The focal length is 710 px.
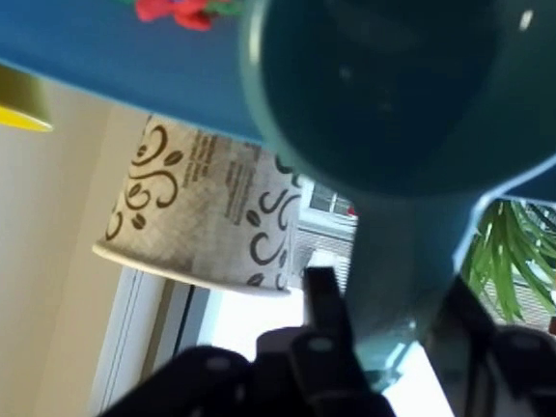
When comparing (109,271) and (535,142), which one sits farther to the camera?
(109,271)

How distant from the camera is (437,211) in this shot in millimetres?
131

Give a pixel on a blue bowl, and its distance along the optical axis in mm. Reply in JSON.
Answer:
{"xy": [169, 61], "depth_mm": 167}

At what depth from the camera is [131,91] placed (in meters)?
0.168

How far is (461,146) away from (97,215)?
1.702 meters

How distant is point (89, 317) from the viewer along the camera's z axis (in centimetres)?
167.9

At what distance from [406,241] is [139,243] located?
0.157 m

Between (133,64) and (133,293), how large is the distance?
1549 millimetres

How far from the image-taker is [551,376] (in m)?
0.117

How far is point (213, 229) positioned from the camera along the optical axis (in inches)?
10.62

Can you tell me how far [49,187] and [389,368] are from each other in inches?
67.04

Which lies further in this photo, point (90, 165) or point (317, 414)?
point (90, 165)

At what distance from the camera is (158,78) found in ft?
0.551

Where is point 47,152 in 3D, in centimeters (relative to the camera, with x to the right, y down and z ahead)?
(-57.0, -13.7, 173.8)

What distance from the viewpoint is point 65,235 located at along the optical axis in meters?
1.781

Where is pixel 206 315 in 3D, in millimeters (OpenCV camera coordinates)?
(-179, 265, 1736)

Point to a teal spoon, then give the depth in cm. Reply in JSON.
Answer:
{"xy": [400, 244], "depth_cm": 13.7}

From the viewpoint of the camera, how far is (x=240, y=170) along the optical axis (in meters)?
0.275

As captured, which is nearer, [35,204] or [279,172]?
[279,172]
